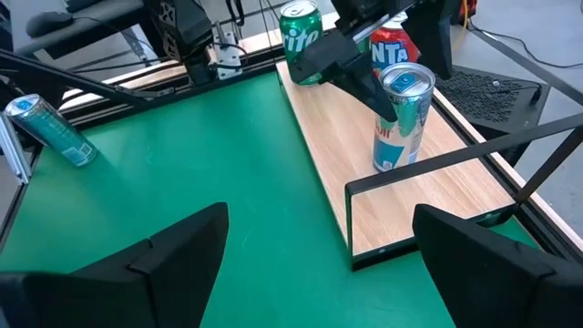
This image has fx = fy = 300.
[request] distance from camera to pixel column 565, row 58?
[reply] 1.73 m
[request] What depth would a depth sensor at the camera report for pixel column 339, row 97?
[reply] 0.49 m
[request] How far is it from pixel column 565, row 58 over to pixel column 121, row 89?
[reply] 2.30 m
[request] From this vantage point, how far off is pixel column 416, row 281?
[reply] 0.34 m
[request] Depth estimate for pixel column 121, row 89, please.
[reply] 0.59 m
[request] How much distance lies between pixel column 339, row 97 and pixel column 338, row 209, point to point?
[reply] 0.21 m
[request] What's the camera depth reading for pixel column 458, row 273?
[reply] 0.08 m
